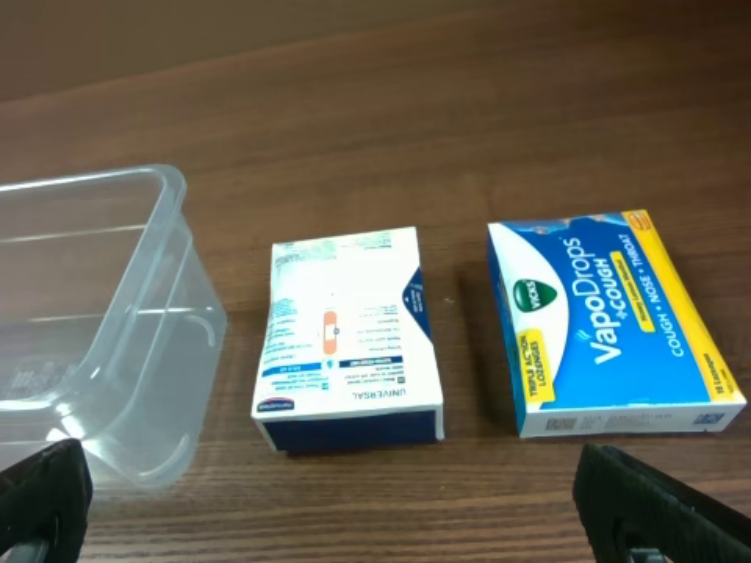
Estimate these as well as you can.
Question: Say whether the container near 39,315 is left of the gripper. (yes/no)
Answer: yes

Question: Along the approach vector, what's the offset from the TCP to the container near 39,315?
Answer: 0.218 m

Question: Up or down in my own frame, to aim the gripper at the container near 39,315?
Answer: down

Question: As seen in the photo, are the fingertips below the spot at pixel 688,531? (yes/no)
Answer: no

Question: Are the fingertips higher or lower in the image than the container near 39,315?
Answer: lower

